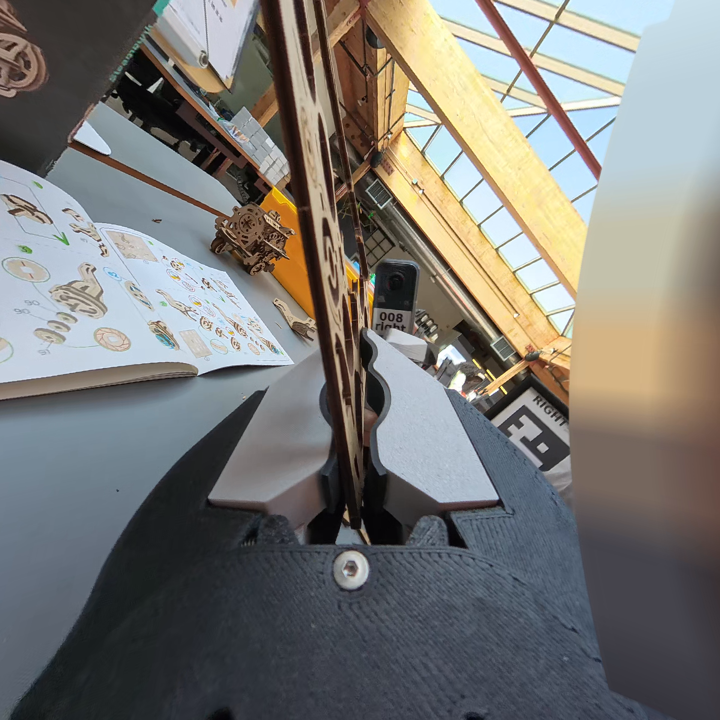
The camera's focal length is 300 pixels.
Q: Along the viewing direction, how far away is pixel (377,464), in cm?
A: 7.0 cm
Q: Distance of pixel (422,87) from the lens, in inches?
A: 150.0 in
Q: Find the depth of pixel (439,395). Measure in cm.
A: 9.3 cm
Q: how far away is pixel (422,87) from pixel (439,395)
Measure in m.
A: 5.128 m
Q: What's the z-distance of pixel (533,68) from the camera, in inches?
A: 140.4 in
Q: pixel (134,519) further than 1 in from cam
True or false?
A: true
